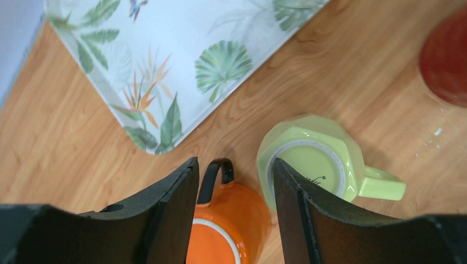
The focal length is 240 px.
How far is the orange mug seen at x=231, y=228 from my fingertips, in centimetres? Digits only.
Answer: 7.9
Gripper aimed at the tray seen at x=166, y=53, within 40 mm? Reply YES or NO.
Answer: NO
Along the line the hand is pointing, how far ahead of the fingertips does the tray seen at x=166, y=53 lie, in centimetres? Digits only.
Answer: 18.1
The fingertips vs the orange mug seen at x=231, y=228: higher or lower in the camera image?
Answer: higher
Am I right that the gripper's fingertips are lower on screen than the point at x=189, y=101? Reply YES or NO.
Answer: YES
